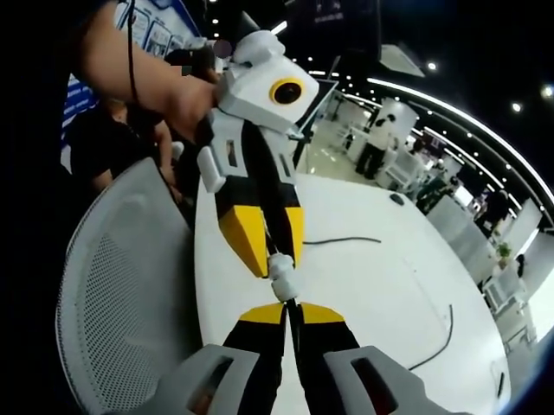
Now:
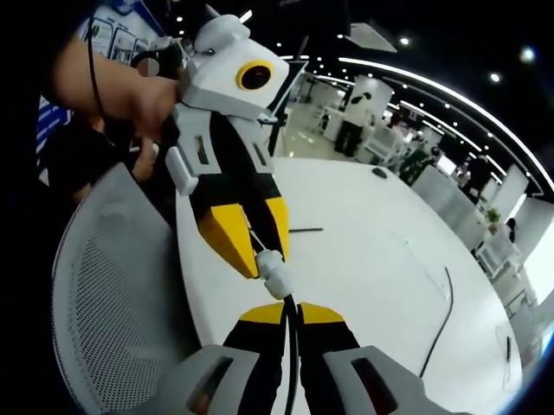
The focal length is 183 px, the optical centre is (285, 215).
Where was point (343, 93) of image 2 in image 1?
[369, 114]
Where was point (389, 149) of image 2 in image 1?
[409, 175]
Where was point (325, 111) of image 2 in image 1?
[350, 131]
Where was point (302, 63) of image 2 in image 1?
[332, 83]
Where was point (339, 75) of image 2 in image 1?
[367, 96]
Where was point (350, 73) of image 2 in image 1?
[377, 95]
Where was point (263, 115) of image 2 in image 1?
[291, 130]
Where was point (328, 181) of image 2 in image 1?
[346, 202]
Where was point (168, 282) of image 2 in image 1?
[179, 277]
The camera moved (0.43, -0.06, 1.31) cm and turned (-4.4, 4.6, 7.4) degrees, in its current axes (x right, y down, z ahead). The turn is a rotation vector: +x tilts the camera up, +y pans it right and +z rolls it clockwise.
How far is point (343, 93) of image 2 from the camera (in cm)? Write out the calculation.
Same point in image 1: (369, 114)
Lens distortion: too large to triangulate
Depth by eye ≈ 437.0 cm
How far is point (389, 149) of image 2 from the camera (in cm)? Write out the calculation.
Same point in image 1: (409, 175)
Lens distortion: too large to triangulate
Depth by eye ≈ 242.6 cm
